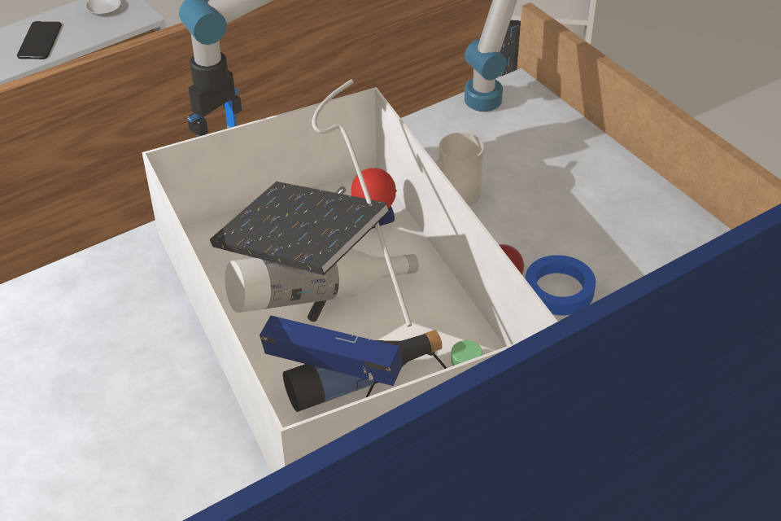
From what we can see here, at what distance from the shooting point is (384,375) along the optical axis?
1.612 meters

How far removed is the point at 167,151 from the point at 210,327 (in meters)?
0.307

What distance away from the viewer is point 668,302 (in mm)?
1183

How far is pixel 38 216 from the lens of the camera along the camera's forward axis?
6.556 feet

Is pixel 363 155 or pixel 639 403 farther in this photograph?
pixel 363 155

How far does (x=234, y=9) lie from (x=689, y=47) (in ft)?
8.310

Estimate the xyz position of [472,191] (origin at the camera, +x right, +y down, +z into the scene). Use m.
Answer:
(0.137, -0.115, 1.982)

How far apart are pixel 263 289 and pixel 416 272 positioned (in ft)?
0.958

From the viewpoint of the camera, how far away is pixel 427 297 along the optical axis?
184.3 cm

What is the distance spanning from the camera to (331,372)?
1.655 m

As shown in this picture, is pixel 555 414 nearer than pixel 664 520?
Yes

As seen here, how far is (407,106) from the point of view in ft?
7.724

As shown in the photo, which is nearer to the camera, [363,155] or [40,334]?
[40,334]

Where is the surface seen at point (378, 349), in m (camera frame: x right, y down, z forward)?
(-0.016, 0.121, 1.613)

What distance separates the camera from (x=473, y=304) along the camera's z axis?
1832 millimetres

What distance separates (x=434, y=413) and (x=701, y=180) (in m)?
1.067

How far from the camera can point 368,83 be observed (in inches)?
88.83
